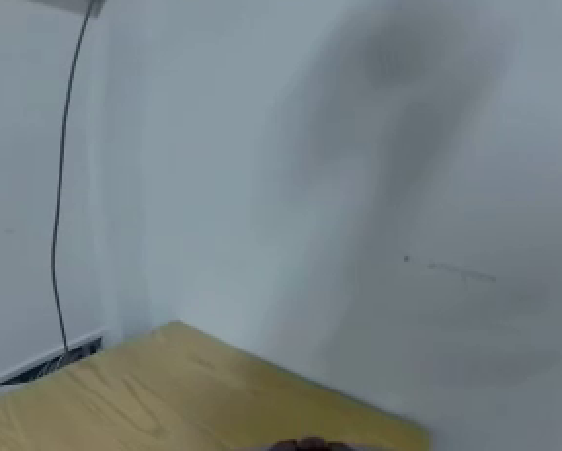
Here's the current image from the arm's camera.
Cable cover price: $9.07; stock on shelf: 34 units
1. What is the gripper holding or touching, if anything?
The gripper doesn't appear to be holding or touching anything in view.
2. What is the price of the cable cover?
The cable cover costs $9.07.
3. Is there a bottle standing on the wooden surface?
No, there isn't.
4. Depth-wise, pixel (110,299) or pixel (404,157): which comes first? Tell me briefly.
Between pixel (110,299) and pixel (404,157), the lens is nearest to pixel (404,157).
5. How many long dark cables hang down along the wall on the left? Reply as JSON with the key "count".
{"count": 1}
